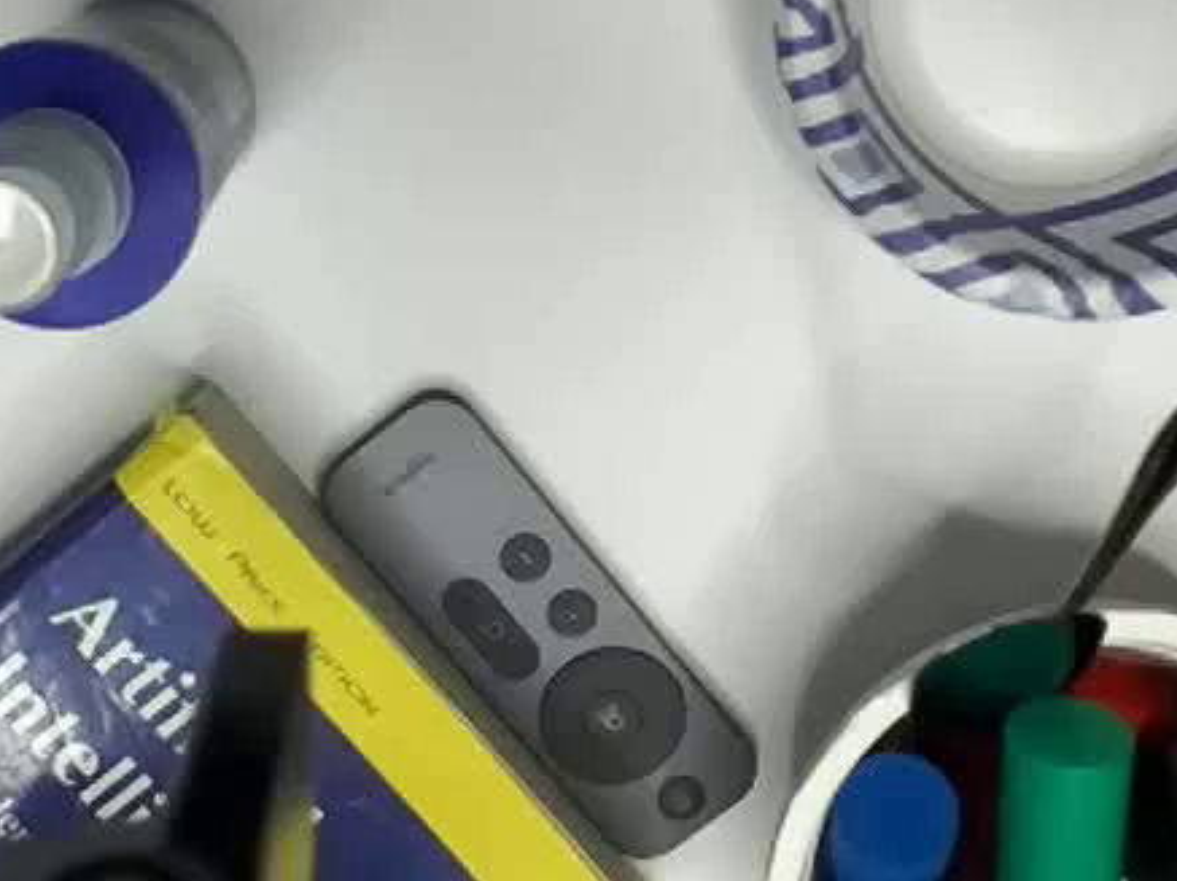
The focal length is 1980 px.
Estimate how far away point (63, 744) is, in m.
0.48
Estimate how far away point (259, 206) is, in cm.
48.4
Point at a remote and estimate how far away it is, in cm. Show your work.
Location: (432, 497)
Endpoints: (374, 432), (707, 821)
Span in pixels = sqrt((707 - 374)^2 + (821 - 432)^2) = 512 px
Real span ≈ 13.9 cm
Depth = focal length * real span / span in pixels = 1980 * 13.9 / 512 = 53.8 cm
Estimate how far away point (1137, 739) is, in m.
0.48
